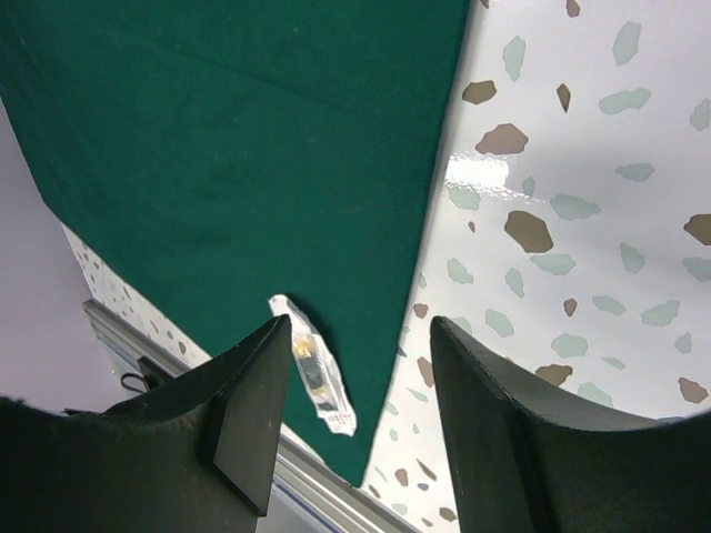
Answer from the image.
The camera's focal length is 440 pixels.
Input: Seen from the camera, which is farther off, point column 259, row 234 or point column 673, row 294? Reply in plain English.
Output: From the camera's viewpoint, the farther of point column 259, row 234 and point column 673, row 294 is point column 259, row 234.
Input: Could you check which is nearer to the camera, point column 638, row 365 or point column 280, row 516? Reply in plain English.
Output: The nearer to the camera, of point column 638, row 365 and point column 280, row 516, is point column 638, row 365.
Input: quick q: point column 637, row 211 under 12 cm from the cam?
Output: nope
